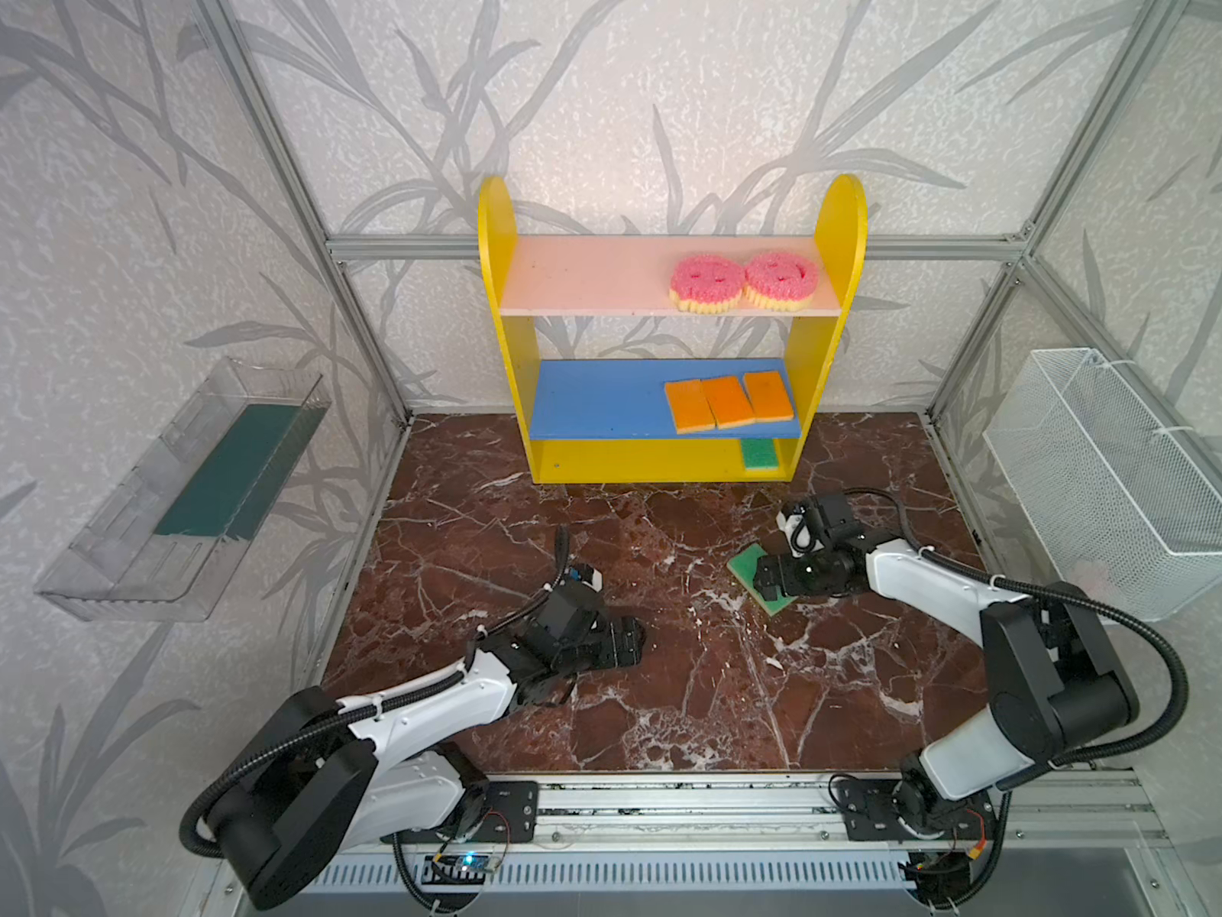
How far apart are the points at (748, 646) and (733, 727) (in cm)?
12.7
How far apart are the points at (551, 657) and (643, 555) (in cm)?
37.2
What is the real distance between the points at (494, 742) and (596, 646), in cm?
22.3
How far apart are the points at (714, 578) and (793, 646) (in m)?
0.168
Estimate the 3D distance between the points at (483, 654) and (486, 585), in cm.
37.8
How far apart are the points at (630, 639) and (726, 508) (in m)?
0.383
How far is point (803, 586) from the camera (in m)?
0.836
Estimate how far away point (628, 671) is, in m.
0.877
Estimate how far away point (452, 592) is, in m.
0.964
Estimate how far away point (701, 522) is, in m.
1.060
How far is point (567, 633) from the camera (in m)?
0.677
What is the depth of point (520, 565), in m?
0.998
